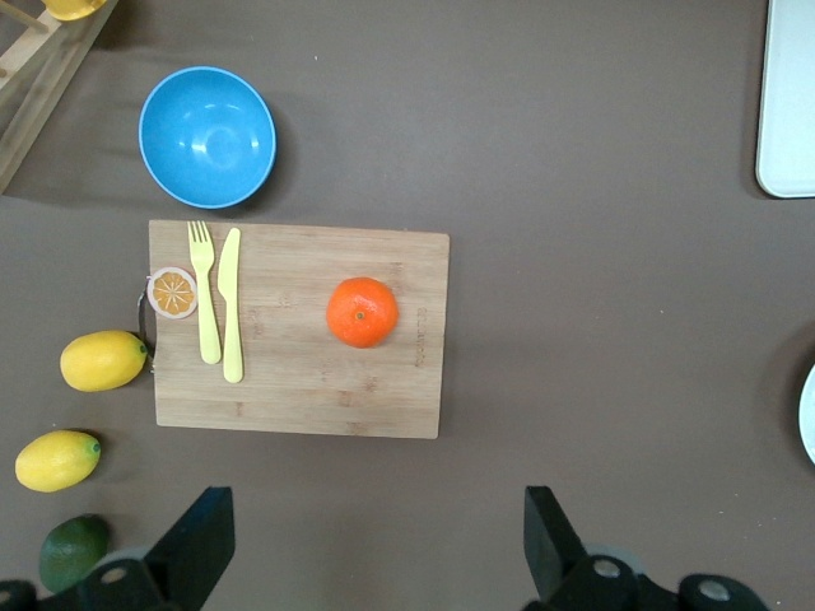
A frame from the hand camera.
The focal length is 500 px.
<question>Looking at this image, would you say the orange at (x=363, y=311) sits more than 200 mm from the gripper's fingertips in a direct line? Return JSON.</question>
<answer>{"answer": true}</answer>
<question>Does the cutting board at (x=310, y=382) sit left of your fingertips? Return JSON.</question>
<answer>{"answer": true}</answer>
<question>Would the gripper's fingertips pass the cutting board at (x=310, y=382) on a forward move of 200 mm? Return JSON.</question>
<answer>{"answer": false}</answer>
